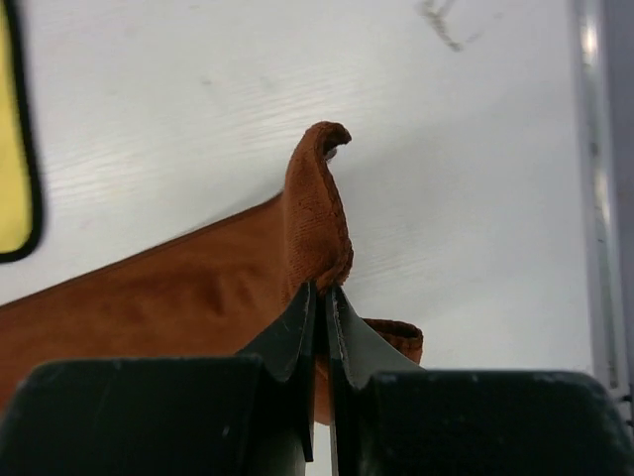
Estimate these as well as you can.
How far off is point (x=3, y=190) from whoever took this picture, in metres? No need to be exact.

The camera is separated from point (x=3, y=190) by 0.28 metres.

how far away is point (x=597, y=181) from the camera in this shot
Use metres. No need to be exact.

The depth of point (x=597, y=181) is 0.33 metres.

How long would a straight line from point (x=322, y=168) to point (x=407, y=96) be, in metres? No need to be exact.

A string stretched from point (x=322, y=168) to point (x=407, y=96) would measure 0.16 metres.

In this picture, how far from the camera is point (x=40, y=263), in metres? No need to be exact.

Along the camera's viewing axis, point (x=40, y=263) is 0.30 metres out.

Which of these two is further from the camera: point (x=322, y=168), point (x=396, y=44)?

Between point (x=322, y=168) and point (x=396, y=44), the more distant from the lens is point (x=396, y=44).

How far does the camera sit from point (x=407, y=96), in metres? No need to be exact.

In camera coordinates, point (x=407, y=96) has a depth of 0.28 metres.

Point (x=597, y=181) is how far from point (x=40, y=263), in metres? No need to be exact.

The real-world distance between point (x=40, y=263) and point (x=597, y=181) is approximately 0.46 metres.

what depth is point (x=5, y=285) at
Use metres. No need to be exact.

In this image, the depth of point (x=5, y=285) is roughly 0.30 metres.

